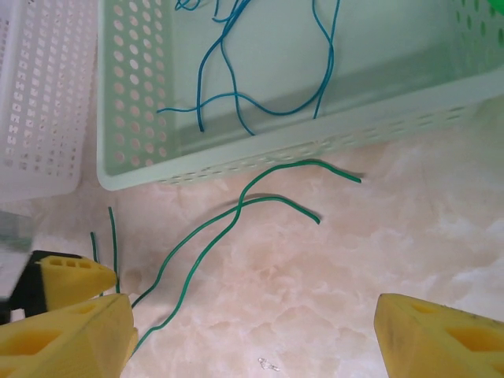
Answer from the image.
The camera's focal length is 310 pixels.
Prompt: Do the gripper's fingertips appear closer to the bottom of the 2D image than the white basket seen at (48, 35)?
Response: yes

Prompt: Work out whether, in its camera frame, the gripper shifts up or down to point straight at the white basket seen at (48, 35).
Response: up

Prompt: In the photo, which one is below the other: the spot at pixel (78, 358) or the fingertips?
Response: the spot at pixel (78, 358)

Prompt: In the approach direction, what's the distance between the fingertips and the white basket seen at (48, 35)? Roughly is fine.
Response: 0.28 m

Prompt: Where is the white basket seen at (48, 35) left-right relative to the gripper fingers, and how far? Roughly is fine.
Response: left: 0.21 m

